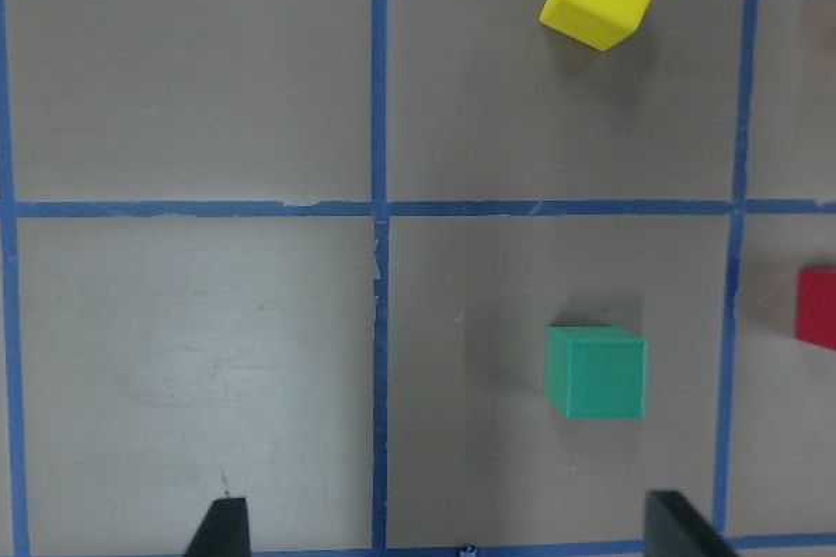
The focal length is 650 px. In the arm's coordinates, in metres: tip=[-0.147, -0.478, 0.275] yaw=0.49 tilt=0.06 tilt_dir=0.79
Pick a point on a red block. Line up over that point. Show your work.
Red block: pixel (815, 309)
Where the gripper would land: (386, 325)
Gap right in the image ≈ 0.286 m
Gap up in the image ≈ 0.009 m
Image right, in the arm's axes = (cos(yaw), sin(yaw)) = (cos(0.49), sin(0.49)) = (0.882, 0.471)
Image up, in the arm's axes = (-sin(yaw), cos(yaw)) = (-0.471, 0.882)
Move = gap right × image right + gap up × image up = 0.286 × (0.882, 0.471) + 0.009 × (-0.471, 0.882) = (0.248, 0.143) m
Goal = tip + move = (-0.147, -0.478) + (0.248, 0.143) = (0.101, -0.335) m
Distance to move = √(0.248² + 0.143²) = 0.286 m
Lined up before moving (within 0.02 m)? 0.286 ≥ 0.02, so no
